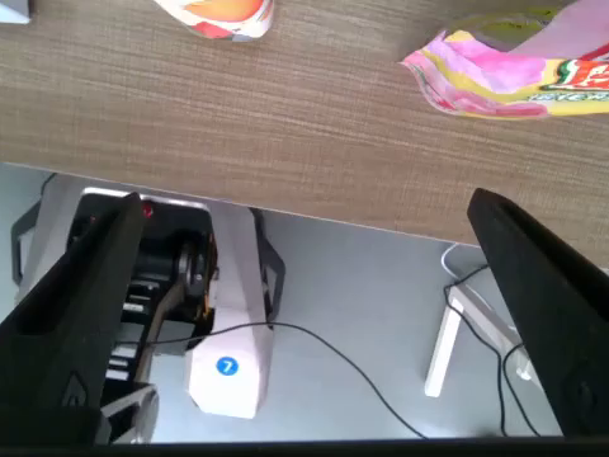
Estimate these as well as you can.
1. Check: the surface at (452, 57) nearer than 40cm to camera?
yes
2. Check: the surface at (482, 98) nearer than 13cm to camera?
no
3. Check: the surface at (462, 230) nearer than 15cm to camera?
no
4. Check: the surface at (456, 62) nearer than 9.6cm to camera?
no
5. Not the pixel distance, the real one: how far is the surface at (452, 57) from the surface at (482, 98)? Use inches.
1.4in
